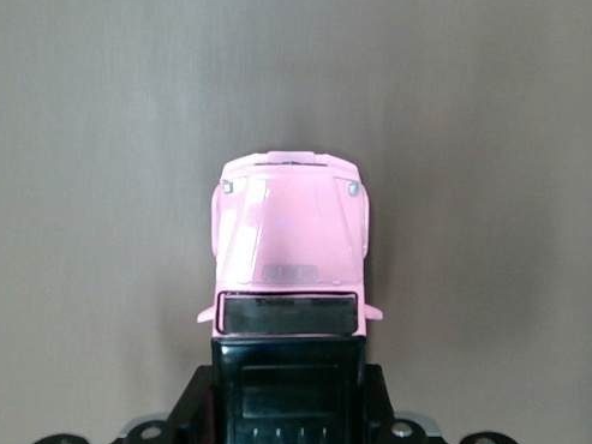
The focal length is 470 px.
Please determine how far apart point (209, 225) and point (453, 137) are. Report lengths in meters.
0.093m
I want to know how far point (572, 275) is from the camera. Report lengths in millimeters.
172mm
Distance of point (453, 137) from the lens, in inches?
6.5in
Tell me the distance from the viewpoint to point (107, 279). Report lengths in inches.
6.8in
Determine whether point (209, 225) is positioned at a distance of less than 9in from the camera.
yes
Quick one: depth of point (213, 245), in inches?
6.2in
